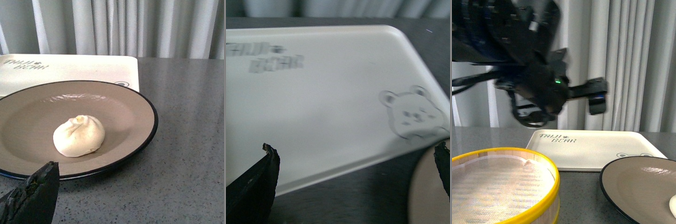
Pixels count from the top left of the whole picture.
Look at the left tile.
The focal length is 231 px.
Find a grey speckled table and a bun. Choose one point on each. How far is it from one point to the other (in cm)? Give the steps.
Grey speckled table: pixel (221, 126), depth ≈ 37.0 cm
Bun: pixel (79, 135), depth ≈ 24.7 cm
Difference in the image plane ≈ 20.2 cm
Depth difference = 37.0 - 24.7 = 12.3 cm
Straight-line distance = √(difference in the image plane² + depth difference²) = √(20.2² + 12.3²) = 23.7 cm
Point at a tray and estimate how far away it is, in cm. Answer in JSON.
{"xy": [59, 69], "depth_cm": 58.8}
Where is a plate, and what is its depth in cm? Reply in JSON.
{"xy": [13, 131], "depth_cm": 29.1}
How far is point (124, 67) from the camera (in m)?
0.595
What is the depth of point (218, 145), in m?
0.325
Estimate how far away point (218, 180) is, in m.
0.266
